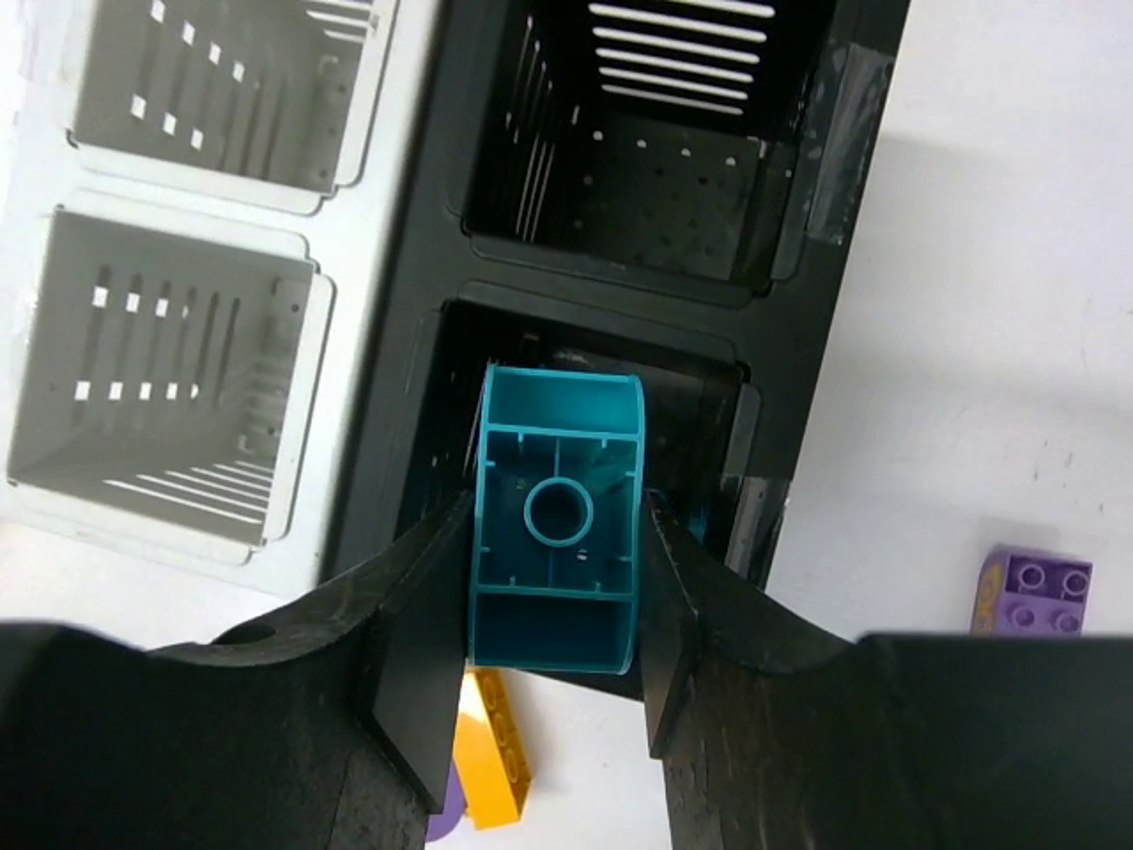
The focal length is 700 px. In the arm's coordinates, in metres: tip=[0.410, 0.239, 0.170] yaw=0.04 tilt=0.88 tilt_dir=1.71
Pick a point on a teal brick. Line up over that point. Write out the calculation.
Teal brick: at (560, 510)
Going straight down, the gripper lands at: (554, 509)
Error right in the image ≈ 0.002 m
Error up in the image ≈ 0.001 m
Image right, in the arm's axes = (cos(yaw), sin(yaw)) = (cos(0.04), sin(0.04)) = (0.999, 0.040)
Image up, in the arm's axes = (-sin(yaw), cos(yaw)) = (-0.040, 0.999)
Move = error right × image right + error up × image up = 0.002 × (0.999, 0.040) + 0.001 × (-0.040, 0.999) = (0.002, 0.001) m
Goal = tip + move = (0.410, 0.239) + (0.002, 0.001) = (0.412, 0.240) m
Length of the move = √(0.002² + 0.001²) = 0.002 m
Lined up before moving (within 0.02 m)? 0.002 < 0.02, so yes
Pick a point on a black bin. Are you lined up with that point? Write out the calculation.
Black bin: at (585, 316)
Going straight down, the gripper lands at: (554, 509)
Error right in the image ≈ 0.004 m
Error up in the image ≈ 0.044 m
Image right, in the arm's axes = (cos(yaw), sin(yaw)) = (cos(0.04), sin(0.04)) = (0.999, 0.040)
Image up, in the arm's axes = (-sin(yaw), cos(yaw)) = (-0.040, 0.999)
Move = error right × image right + error up × image up = 0.004 × (0.999, 0.040) + 0.044 × (-0.040, 0.999) = (0.002, 0.044) m
Goal = tip + move = (0.410, 0.239) + (0.002, 0.044) = (0.412, 0.283) m
Length of the move = √(0.002² + 0.044²) = 0.044 m
Lined up (within 0.02 m)? 0.044 ≥ 0.02, so no
